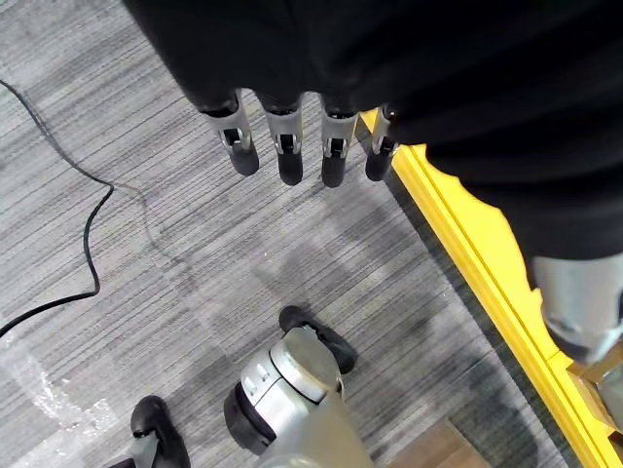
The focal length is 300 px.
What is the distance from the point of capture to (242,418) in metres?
0.287

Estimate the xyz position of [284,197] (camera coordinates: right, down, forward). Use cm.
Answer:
(-6.8, -10.8, 60.6)

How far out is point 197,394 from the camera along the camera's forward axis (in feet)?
1.988

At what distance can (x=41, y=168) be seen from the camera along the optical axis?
58.0 centimetres

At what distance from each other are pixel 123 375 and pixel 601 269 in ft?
2.384

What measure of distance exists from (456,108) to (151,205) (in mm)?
641

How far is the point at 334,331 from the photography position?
623 mm

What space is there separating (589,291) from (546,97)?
6.4cm

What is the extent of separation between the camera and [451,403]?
64.2cm

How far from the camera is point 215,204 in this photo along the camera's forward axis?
23.57 inches

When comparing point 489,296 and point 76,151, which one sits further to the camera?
point 76,151

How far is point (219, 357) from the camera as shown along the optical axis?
1.994ft

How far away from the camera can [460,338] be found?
2.091ft

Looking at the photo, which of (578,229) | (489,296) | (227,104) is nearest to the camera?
(578,229)

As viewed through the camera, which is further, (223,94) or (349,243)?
(349,243)

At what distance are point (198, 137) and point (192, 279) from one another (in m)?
0.276

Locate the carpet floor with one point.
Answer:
(147, 263)

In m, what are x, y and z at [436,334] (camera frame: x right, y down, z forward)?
(0.245, 0.174, 0.635)
